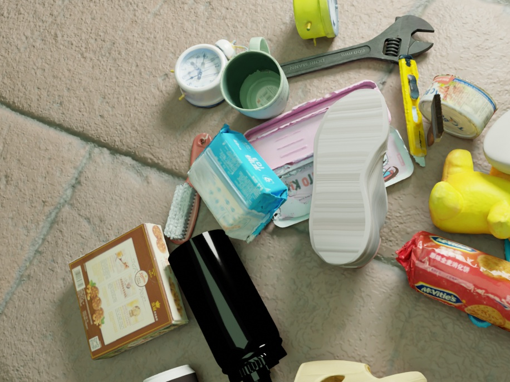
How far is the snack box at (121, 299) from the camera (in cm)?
70.3
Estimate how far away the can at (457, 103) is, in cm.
64.5
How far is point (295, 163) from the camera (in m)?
0.683
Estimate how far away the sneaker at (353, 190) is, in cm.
64.5
